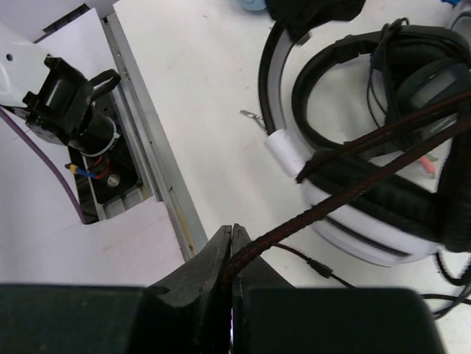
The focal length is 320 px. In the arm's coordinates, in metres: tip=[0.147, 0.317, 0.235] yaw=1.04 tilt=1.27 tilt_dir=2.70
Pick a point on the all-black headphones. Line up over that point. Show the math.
All-black headphones: pixel (425, 64)
Spot straight below the gripper: (290, 284)
Error right in the image ≈ 0.151 m
Error up in the image ≈ 0.197 m
Image right, in the arm's axes = (cos(yaw), sin(yaw)) = (cos(1.04), sin(1.04)) = (0.506, 0.862)
Image up, in the arm's axes = (-sin(yaw), cos(yaw)) = (-0.862, 0.506)
Move = error right * image right + error up * image up = 0.151 * (0.506, 0.862) + 0.197 * (-0.862, 0.506) = (-0.093, 0.230) m
Goal = tip + move = (0.147, 0.317) + (-0.093, 0.230) = (0.054, 0.547) m
Length of the move = sqrt((-0.093)^2 + 0.230^2) = 0.248 m
Lined up before the move (within 0.02 m)? 0.248 >= 0.02, so no
